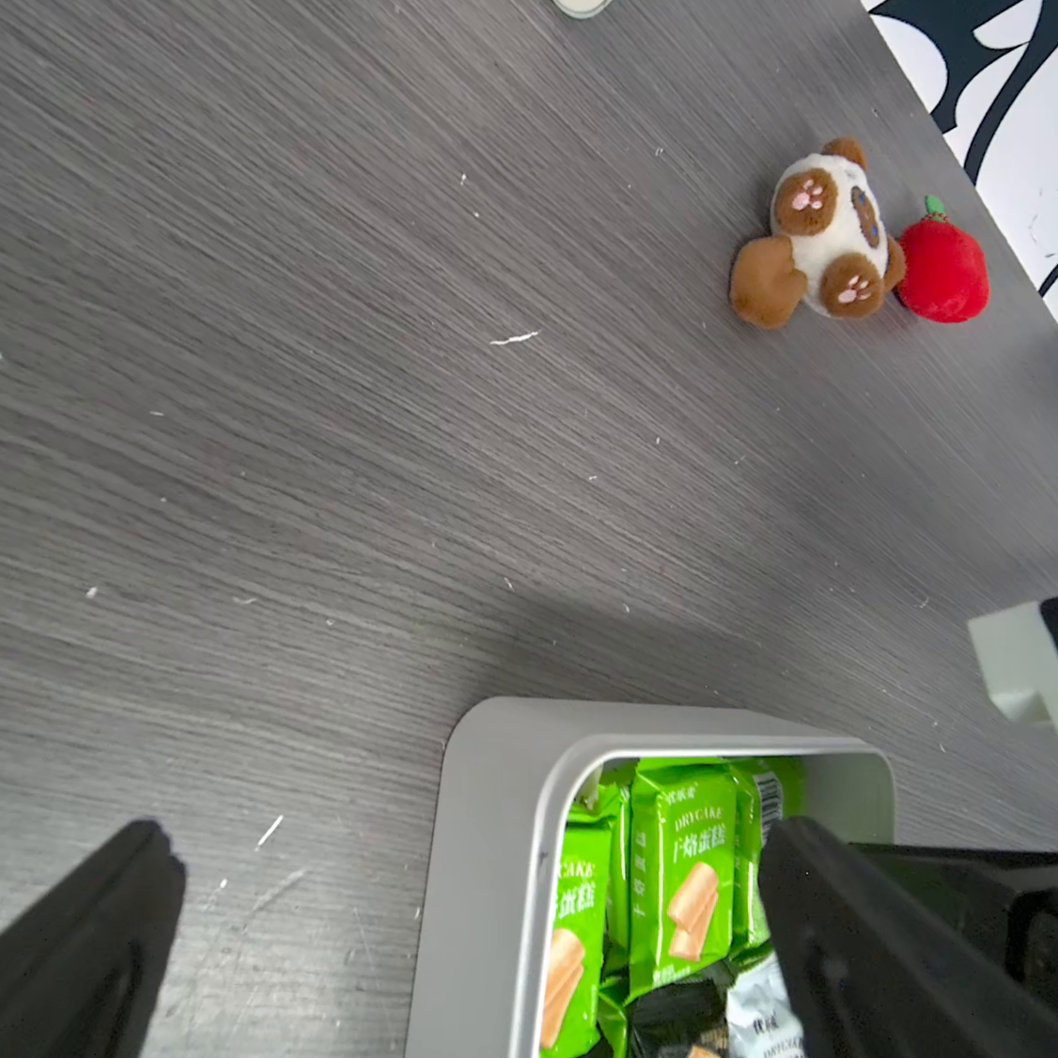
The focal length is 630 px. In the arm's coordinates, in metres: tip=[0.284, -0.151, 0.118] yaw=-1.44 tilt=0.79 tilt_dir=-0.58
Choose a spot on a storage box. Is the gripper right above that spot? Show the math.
Storage box: at (513, 856)
Spot straight below the gripper: (251, 725)
Gap right in the image ≈ 0.060 m
Gap up in the image ≈ -0.033 m
Image right, in the arm's axes = (cos(yaw), sin(yaw)) = (cos(-1.44), sin(-1.44)) = (0.130, -0.991)
Image up, in the arm's axes = (-sin(yaw), cos(yaw)) = (0.991, 0.130)
Move = gap right · image right + gap up · image up = 0.060 · (0.130, -0.991) + (-0.033) · (0.991, 0.130) = (-0.025, -0.064) m
Target = tip + move = (0.284, -0.151) + (-0.025, -0.064) = (0.259, -0.215) m
Length of the move = √((-0.025)² + (-0.064)²) = 0.069 m
Lined up (within 0.02 m)? 0.069 ≥ 0.02, so no
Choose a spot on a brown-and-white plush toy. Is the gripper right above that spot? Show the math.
Brown-and-white plush toy: at (832, 260)
Spot straight below the gripper: (251, 725)
Gap right in the image ≈ 0.263 m
Gap up in the image ≈ 0.182 m
Image right, in the arm's axes = (cos(yaw), sin(yaw)) = (cos(-1.44), sin(-1.44)) = (0.130, -0.991)
Image up, in the arm's axes = (-sin(yaw), cos(yaw)) = (0.991, 0.130)
Move = gap right · image right + gap up · image up = 0.263 · (0.130, -0.991) + 0.182 · (0.991, 0.130) = (0.215, -0.237) m
Target = tip + move = (0.284, -0.151) + (0.215, -0.237) = (0.499, -0.388) m
Length of the move = √(0.215² + (-0.237)²) = 0.320 m
Lined up (within 0.02 m)? 0.320 ≥ 0.02, so no
